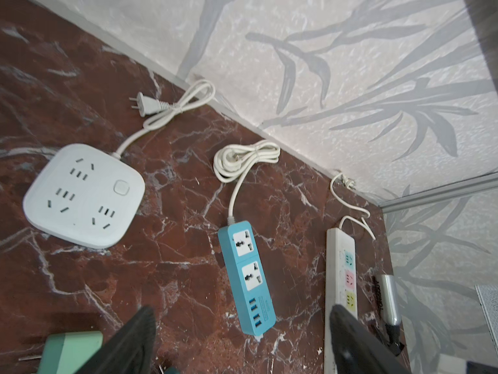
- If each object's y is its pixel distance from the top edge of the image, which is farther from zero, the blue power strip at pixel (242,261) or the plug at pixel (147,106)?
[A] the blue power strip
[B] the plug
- [A]
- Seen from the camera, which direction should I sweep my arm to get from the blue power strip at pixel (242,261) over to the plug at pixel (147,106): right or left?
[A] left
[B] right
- [A]
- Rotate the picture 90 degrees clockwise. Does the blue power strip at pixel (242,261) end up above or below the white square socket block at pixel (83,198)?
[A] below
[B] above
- [A]
